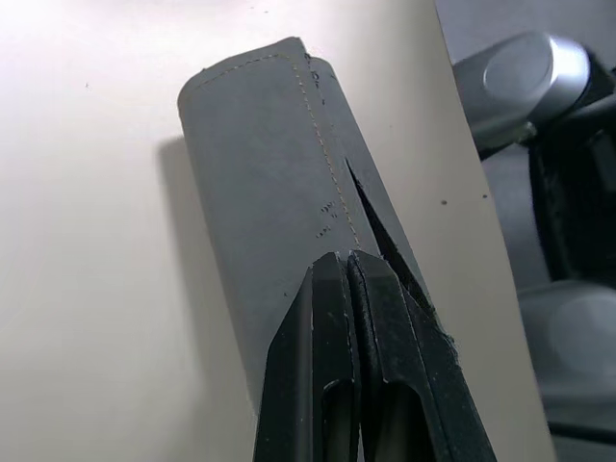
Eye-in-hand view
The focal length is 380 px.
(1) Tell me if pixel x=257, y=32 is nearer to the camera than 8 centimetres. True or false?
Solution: false
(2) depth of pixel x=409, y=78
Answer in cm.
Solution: approximately 17.5 centimetres
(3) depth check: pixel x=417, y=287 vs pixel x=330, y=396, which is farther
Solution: pixel x=417, y=287
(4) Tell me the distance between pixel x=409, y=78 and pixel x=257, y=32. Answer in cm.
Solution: approximately 7.3 centimetres
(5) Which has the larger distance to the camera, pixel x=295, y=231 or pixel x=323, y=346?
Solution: pixel x=295, y=231
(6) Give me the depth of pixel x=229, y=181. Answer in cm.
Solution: approximately 11.8 centimetres
